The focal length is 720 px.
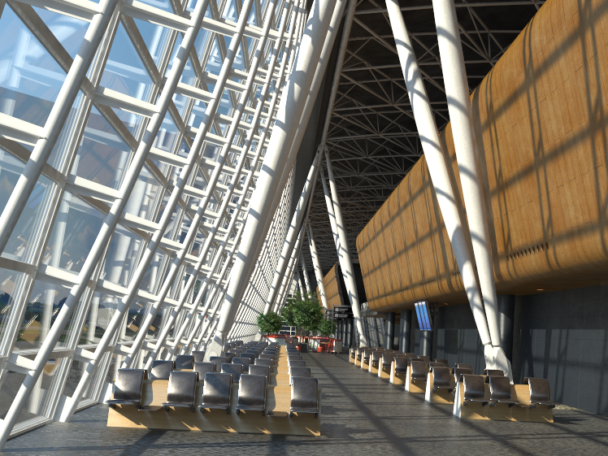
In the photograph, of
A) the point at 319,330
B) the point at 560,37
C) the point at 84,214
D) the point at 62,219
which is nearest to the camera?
the point at 62,219

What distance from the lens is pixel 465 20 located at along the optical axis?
37446 mm

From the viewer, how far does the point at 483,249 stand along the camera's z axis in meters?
18.5

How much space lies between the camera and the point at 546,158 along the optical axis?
1461cm

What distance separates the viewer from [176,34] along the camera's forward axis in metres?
11.8

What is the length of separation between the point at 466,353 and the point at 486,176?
11890 mm

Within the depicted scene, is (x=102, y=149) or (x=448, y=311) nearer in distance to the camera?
(x=102, y=149)

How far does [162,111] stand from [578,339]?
1306 cm

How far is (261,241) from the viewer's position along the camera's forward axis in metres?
20.4

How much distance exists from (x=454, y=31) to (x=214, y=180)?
766cm

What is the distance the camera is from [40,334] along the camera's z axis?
9522mm

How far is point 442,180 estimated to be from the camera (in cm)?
2117

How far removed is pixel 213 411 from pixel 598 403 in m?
9.94

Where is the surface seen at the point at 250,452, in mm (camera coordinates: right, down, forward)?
(-691, 2888, 9000)

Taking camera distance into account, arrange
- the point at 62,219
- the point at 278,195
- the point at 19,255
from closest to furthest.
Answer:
the point at 19,255, the point at 62,219, the point at 278,195

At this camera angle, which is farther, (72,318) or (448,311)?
(448,311)

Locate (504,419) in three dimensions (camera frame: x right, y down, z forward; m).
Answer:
(4.04, 3.85, 14.02)

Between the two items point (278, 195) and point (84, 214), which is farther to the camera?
point (278, 195)

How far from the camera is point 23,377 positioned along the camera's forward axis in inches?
368

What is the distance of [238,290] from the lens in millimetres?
18524

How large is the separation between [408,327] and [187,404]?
3066cm

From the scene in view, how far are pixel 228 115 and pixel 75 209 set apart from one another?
10.4m

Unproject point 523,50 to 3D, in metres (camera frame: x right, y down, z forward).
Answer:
(4.46, -3.57, 15.04)
